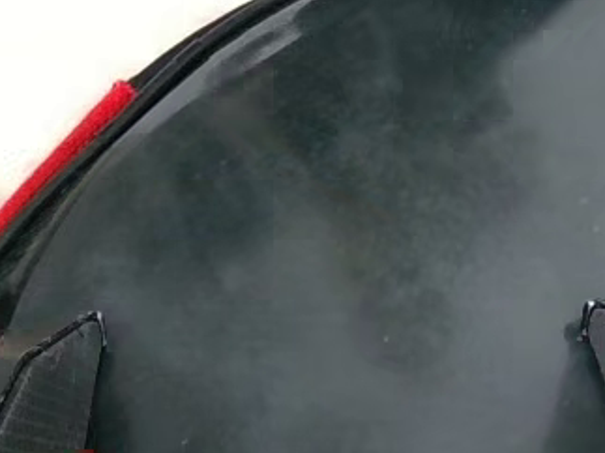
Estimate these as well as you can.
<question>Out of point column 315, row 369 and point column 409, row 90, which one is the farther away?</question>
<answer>point column 409, row 90</answer>
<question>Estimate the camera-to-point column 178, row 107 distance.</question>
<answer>about 12.2 cm</answer>
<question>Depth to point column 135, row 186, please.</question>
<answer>about 11.4 cm</answer>
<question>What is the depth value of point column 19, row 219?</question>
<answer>about 11.1 cm</answer>
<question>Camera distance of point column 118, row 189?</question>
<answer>about 11.3 cm</answer>
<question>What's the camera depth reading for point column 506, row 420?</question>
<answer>about 9.9 cm</answer>
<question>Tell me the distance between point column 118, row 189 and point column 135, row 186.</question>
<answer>about 0.3 cm</answer>
